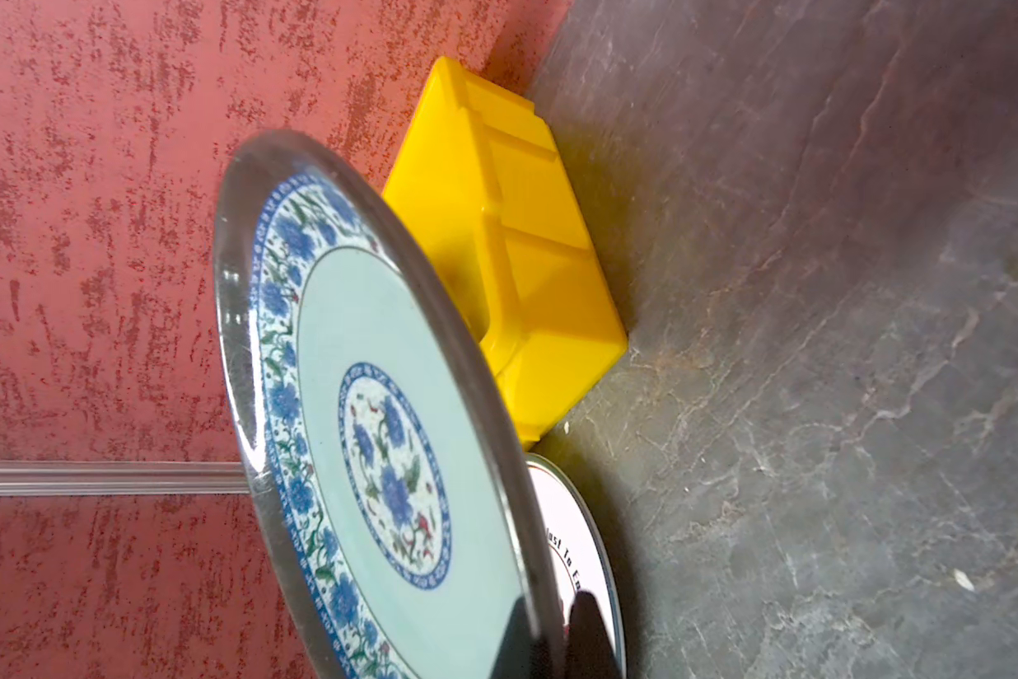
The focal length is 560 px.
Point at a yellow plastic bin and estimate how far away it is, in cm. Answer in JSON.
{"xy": [481, 198], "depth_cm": 31.2}
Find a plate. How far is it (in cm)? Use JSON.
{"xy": [382, 452], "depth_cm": 13.7}
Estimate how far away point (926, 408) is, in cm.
19.9
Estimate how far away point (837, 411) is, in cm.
22.6
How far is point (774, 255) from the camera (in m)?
0.262
